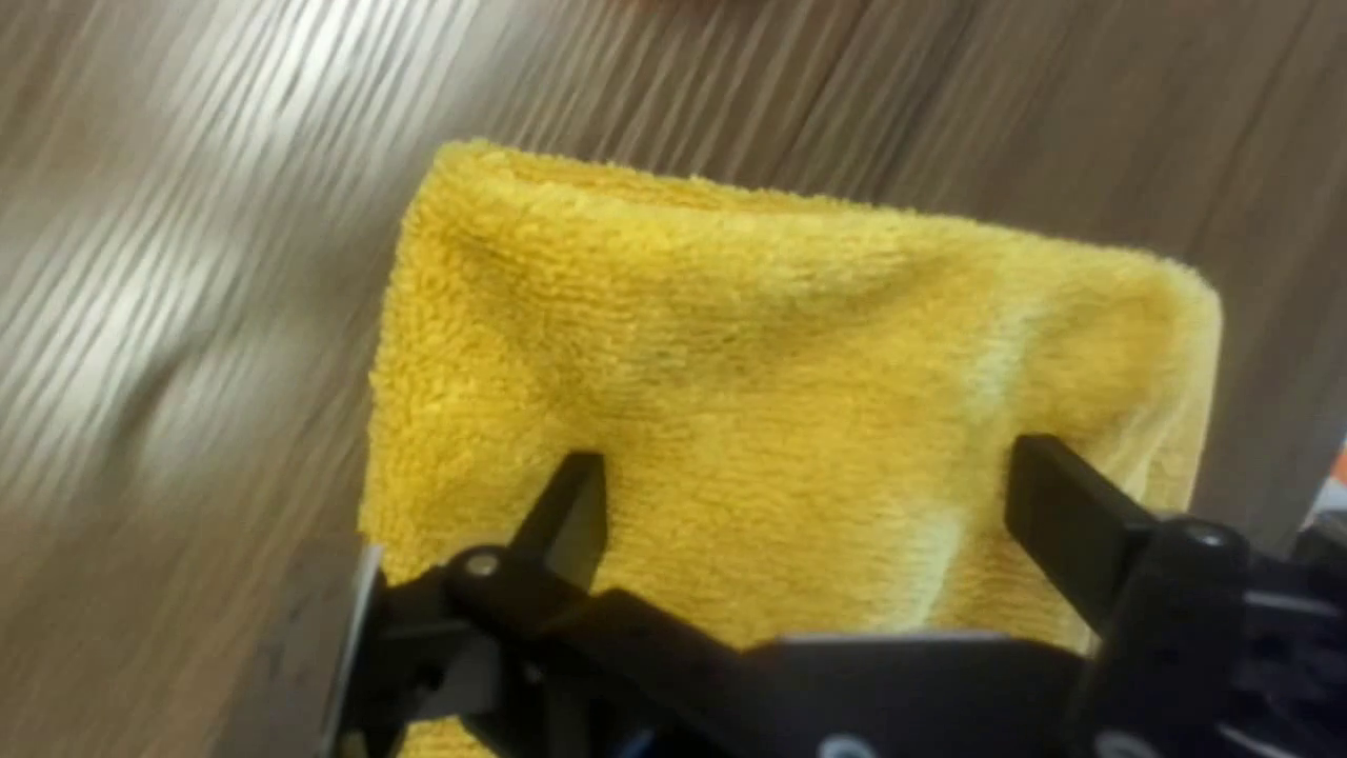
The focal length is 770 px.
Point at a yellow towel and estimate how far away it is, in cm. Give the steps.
Pixel: (738, 390)
Edge pixels: (376, 354), (1193, 488)
Size in pixels = sqrt((1193 - 376)^2 + (488 - 354)^2) = 828 px
Real size ≈ 17.2 cm
Depth = focal length * real size / size in pixels = 770 * 17.2 / 828 = 16.0 cm
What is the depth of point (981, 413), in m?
0.156
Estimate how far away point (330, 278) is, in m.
0.150
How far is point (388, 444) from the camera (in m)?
0.148
